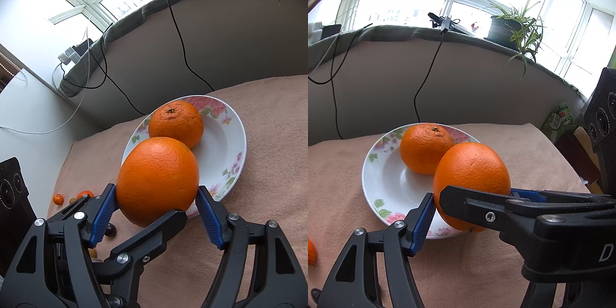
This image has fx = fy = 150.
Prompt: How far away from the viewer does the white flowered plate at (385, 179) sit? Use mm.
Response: approx. 164 millimetres

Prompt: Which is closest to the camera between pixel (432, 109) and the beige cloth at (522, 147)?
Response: the beige cloth at (522, 147)

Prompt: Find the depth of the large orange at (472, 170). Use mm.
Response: approx. 96 millimetres

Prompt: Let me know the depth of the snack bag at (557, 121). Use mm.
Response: approx. 641 millimetres

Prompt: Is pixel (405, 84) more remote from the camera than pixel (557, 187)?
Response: yes

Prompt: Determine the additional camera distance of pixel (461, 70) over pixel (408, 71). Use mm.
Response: approx. 57 millimetres

